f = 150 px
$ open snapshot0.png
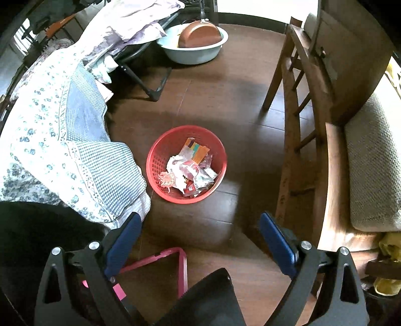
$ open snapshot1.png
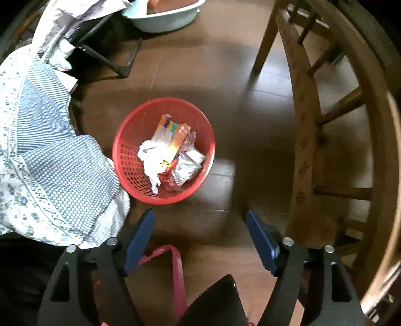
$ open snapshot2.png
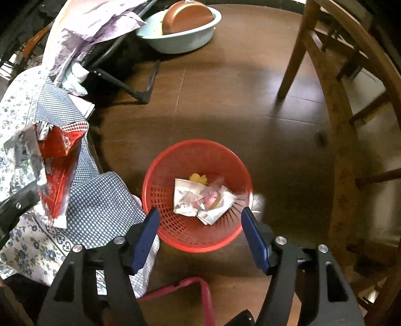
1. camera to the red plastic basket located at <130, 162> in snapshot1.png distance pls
12.9 inches
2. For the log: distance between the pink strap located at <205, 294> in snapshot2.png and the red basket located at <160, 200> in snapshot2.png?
11.1 inches
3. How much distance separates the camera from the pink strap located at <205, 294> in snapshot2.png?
12.3 inches
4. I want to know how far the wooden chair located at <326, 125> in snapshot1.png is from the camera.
5.0 inches
